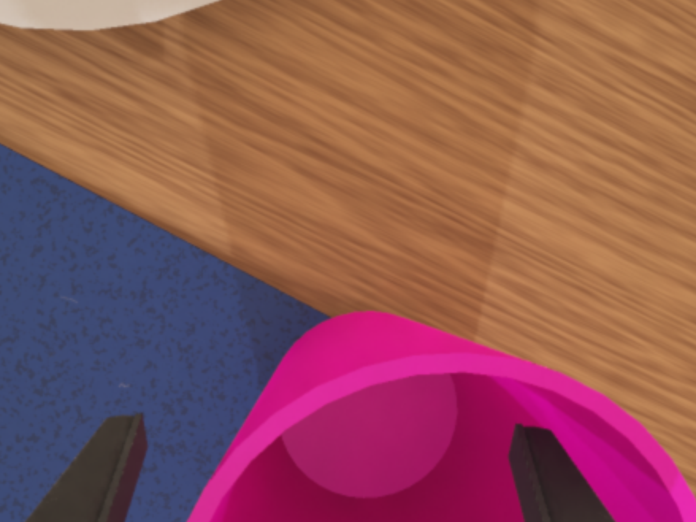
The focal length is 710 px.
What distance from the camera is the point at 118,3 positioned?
192mm

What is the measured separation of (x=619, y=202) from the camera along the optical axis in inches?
8.98

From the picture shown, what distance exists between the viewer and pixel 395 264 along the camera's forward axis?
22.4cm

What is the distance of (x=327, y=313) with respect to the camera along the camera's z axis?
22.4 cm

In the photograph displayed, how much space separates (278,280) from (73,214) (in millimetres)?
64

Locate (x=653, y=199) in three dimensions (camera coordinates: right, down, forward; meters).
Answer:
(0.097, -0.020, 0.229)

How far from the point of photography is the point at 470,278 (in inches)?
8.92

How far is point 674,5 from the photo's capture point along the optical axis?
22.3 cm

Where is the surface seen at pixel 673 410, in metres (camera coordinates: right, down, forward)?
(0.107, 0.049, 0.237)

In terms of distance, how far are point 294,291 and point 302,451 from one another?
1.96 inches

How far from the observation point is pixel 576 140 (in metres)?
0.23

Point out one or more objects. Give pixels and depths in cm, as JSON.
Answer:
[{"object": "cup", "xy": [420, 464], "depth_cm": 22.4}]

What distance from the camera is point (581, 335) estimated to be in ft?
0.76

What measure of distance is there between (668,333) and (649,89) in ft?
0.26

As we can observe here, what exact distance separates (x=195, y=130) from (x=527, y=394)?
12.5 cm
